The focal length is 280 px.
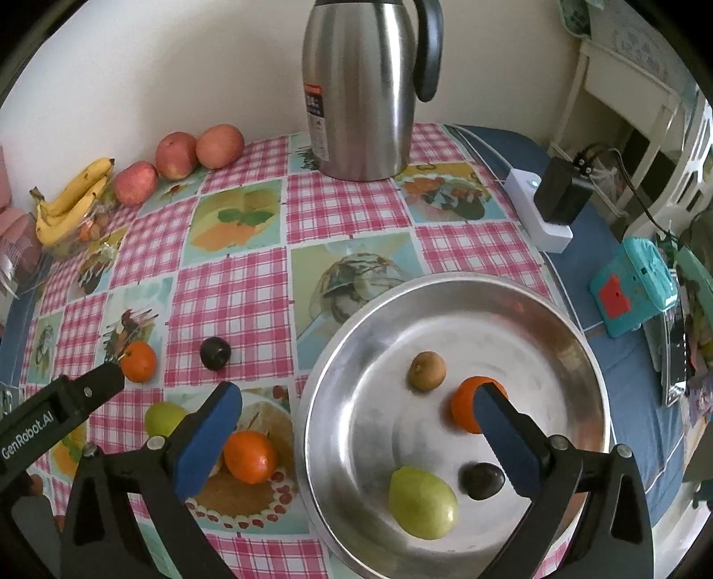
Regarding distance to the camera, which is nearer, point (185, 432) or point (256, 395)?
point (185, 432)

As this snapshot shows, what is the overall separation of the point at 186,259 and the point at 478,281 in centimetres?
28.2

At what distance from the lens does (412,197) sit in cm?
28.0

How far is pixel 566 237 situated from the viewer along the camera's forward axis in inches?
8.89

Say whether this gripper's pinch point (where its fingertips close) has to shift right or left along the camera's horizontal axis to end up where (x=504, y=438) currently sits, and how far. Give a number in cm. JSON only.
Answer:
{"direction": "right", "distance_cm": 5.1}

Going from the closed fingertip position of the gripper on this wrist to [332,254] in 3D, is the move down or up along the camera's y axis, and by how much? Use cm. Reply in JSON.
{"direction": "up", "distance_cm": 8.3}

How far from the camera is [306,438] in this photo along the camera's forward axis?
145 mm

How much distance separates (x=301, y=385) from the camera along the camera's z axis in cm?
19.2

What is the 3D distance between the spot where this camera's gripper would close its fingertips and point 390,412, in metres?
0.067

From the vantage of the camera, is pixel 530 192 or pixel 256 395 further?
pixel 530 192

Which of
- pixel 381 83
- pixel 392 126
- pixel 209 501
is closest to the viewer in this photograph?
pixel 209 501

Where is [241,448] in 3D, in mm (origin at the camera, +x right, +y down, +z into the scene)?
(-71, 88, 143)

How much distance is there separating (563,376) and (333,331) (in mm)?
197

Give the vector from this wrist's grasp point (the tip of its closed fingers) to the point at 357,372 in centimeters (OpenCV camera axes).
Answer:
(0.0, 0.9, 5.7)

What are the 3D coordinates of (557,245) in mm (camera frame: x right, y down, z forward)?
(224, -68, 237)

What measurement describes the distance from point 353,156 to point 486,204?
6.40 inches

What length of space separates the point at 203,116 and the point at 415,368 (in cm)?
45.8

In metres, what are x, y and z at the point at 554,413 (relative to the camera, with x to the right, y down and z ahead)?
(0.163, 0.088, 0.168)

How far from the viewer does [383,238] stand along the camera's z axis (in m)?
0.252

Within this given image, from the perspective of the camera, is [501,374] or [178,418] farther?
[501,374]

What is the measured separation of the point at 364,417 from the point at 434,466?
0.203ft

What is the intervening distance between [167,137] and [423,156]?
15.39 inches

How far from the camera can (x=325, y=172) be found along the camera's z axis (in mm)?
303

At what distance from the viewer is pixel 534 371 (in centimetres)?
18.6

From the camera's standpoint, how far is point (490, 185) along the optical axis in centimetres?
29.6

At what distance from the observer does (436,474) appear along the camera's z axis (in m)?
0.158

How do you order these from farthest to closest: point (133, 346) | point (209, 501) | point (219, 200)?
point (219, 200) > point (133, 346) > point (209, 501)
